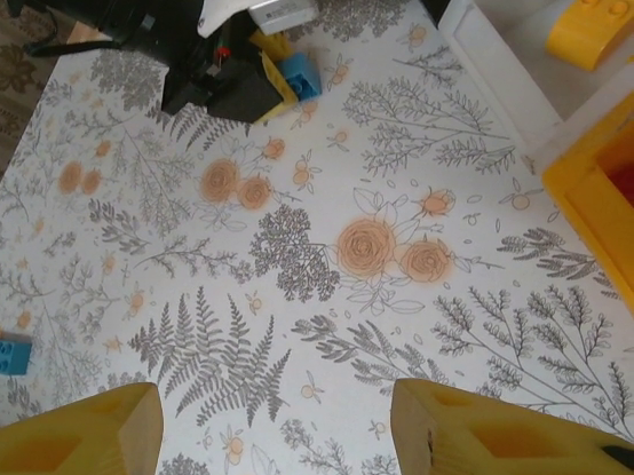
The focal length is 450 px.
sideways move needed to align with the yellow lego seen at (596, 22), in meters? Around 0.183 meters to the right.
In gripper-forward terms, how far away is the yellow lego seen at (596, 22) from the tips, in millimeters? 203 millimeters more.
